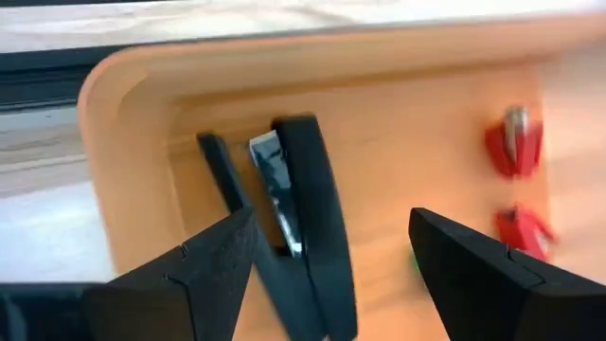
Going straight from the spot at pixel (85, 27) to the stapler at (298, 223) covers 13.2 centimeters.
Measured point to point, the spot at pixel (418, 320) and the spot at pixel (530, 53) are 18.2 centimeters apart.
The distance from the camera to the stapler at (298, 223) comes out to 14.2 centimeters.
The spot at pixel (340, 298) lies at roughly 14.8 centimeters from the camera.
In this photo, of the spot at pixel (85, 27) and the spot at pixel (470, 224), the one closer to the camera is the spot at pixel (85, 27).
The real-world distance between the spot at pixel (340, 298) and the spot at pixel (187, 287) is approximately 10.5 centimeters.
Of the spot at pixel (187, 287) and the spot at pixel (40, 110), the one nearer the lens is the spot at pixel (187, 287).
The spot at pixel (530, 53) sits 19.0 centimeters from the camera.
